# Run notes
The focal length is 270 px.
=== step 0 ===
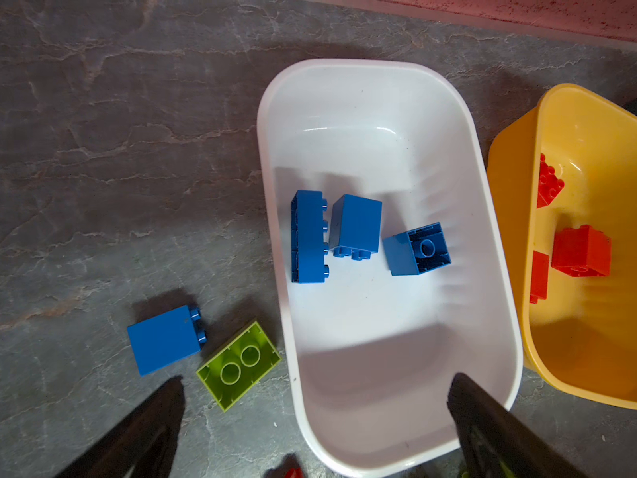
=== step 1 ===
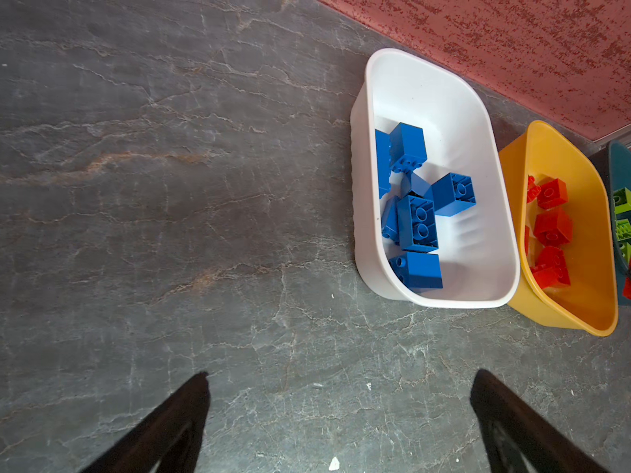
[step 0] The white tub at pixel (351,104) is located 8 inches from the end effector's fingertips.
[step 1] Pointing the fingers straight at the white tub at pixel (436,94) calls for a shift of 5 inches right and 3 inches up.
